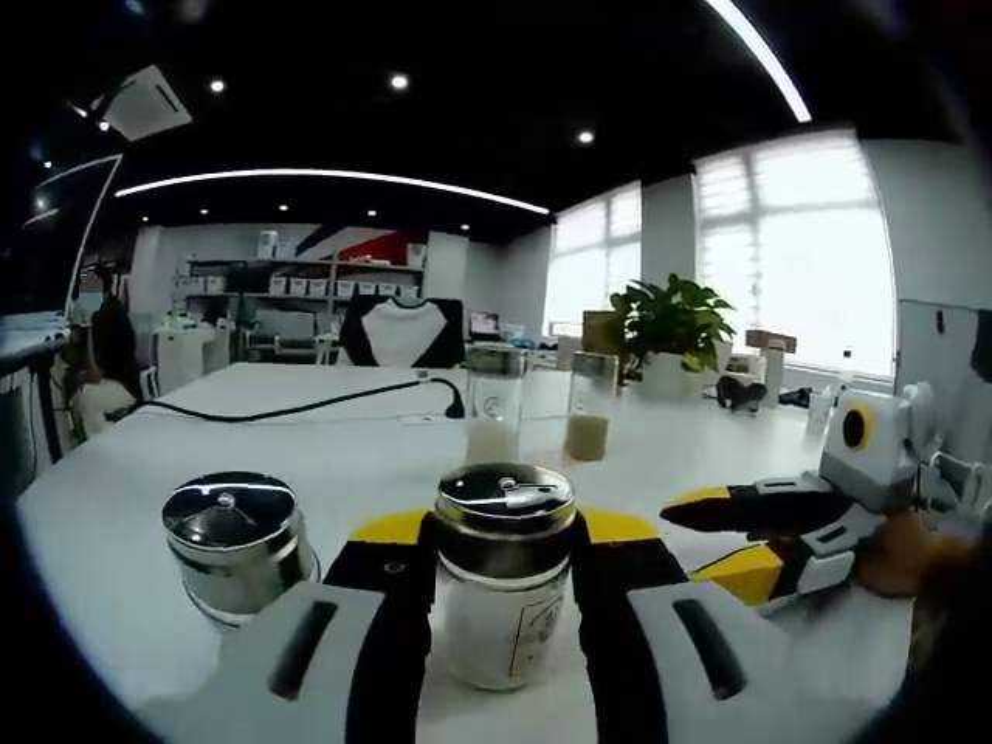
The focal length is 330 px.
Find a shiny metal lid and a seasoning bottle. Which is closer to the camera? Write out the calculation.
Shiny metal lid: at (501, 363), depth ≈ 28.3 cm
Seasoning bottle: at (594, 371), depth ≈ 35.0 cm
Compare the depths: 28.3 < 35.0
Answer: shiny metal lid
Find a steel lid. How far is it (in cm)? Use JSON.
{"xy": [490, 499], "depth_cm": 9.1}
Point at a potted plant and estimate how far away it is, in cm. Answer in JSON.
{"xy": [670, 329], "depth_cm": 82.5}
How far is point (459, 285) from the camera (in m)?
5.193
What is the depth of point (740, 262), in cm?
193.8
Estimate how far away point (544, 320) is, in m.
4.400
